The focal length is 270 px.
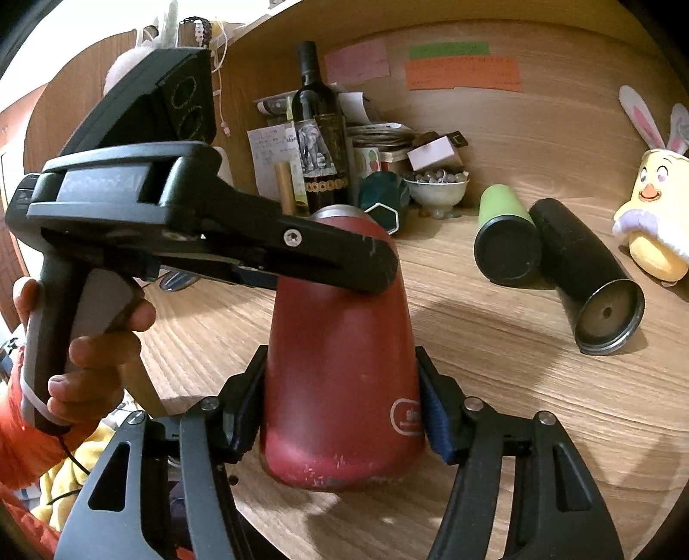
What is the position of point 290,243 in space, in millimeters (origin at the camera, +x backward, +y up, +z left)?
(-73, 12, 13)

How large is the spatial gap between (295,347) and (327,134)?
0.333 m

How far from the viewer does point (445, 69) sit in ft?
1.016

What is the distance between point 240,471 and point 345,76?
2.030 ft

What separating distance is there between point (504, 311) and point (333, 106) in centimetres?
33.8

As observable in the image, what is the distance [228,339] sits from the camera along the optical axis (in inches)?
7.76

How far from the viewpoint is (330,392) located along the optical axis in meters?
0.076

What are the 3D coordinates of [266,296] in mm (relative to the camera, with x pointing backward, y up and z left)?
(-247, -9, 69)

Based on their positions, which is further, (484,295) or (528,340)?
(484,295)

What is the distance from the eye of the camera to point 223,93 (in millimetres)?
361

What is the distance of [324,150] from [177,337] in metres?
0.300

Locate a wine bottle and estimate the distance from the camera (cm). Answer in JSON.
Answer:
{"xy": [318, 129], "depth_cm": 32.1}

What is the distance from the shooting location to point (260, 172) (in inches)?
18.51

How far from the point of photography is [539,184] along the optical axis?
1.042 ft

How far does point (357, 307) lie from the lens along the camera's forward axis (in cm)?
9.2

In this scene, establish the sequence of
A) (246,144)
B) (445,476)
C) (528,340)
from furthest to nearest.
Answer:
1. (246,144)
2. (528,340)
3. (445,476)

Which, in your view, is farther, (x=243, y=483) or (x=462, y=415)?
(x=243, y=483)

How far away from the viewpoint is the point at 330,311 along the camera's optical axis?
92 millimetres
